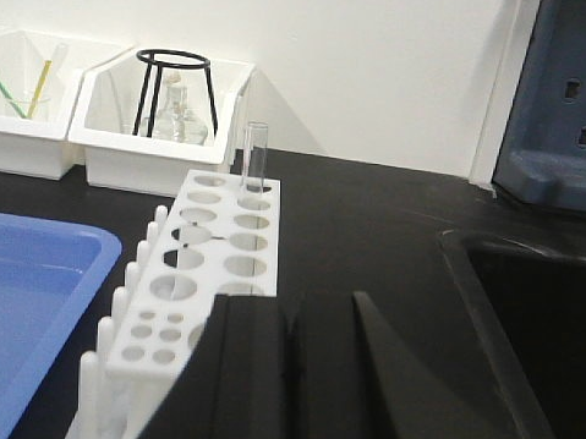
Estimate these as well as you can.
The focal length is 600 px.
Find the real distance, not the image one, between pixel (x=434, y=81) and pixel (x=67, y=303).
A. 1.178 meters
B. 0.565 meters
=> B.
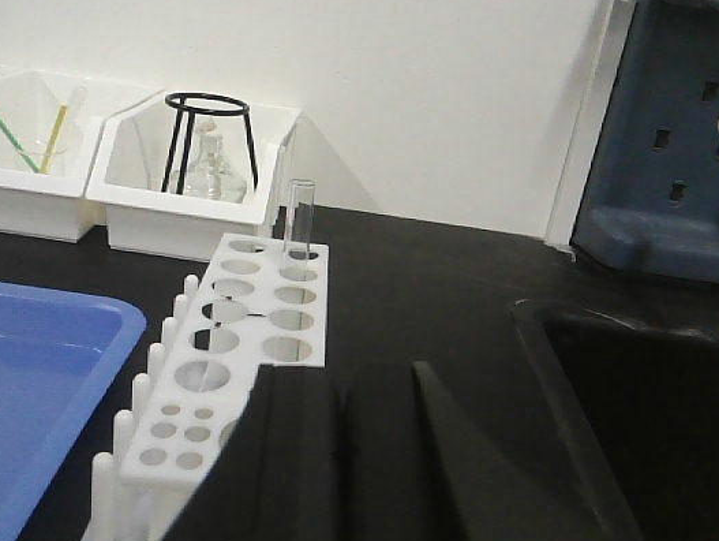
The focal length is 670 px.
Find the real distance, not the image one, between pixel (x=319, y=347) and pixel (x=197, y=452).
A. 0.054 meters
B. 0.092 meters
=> B.
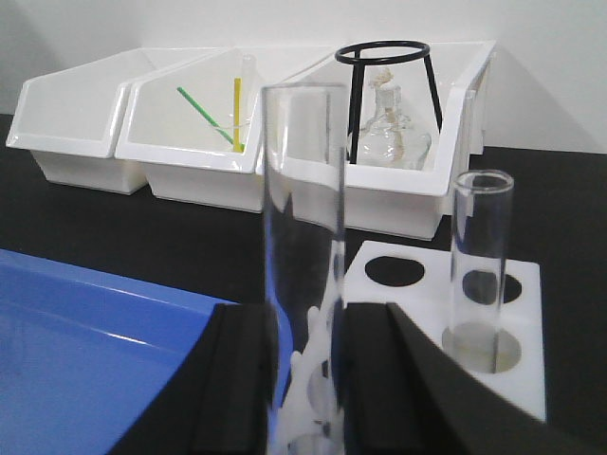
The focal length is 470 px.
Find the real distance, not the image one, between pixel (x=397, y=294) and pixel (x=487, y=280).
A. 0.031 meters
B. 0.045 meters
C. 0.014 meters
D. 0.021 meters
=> B.
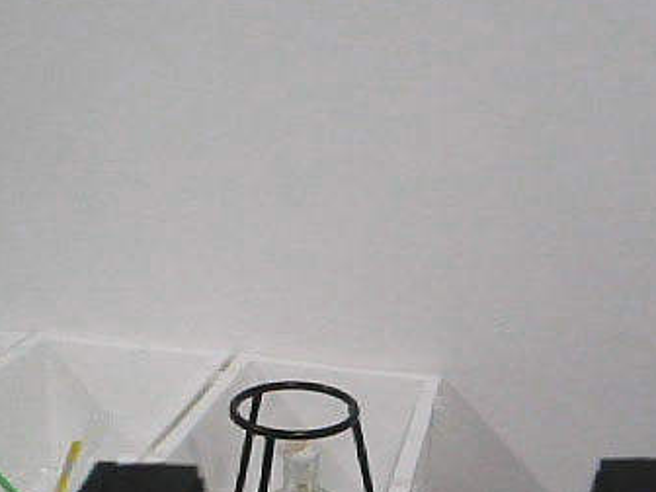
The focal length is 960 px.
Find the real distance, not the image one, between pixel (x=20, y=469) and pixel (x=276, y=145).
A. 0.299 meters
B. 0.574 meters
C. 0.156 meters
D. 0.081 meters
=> A.
